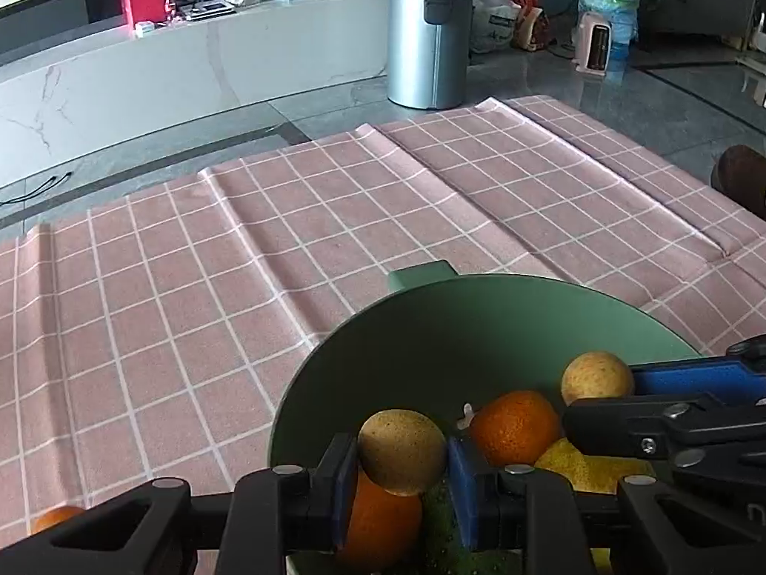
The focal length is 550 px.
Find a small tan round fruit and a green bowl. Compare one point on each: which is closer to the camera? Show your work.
Small tan round fruit: pixel (403, 451), depth ~ 14.4 cm
Green bowl: pixel (466, 333), depth ~ 26.9 cm
Depths: 14.4 < 26.9
Closer: small tan round fruit
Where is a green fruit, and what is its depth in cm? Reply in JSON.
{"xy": [466, 562], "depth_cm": 18.5}
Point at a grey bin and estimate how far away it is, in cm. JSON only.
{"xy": [429, 40], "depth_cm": 141.7}
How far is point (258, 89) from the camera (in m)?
1.567
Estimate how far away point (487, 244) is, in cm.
41.2
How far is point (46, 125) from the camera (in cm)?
123.5
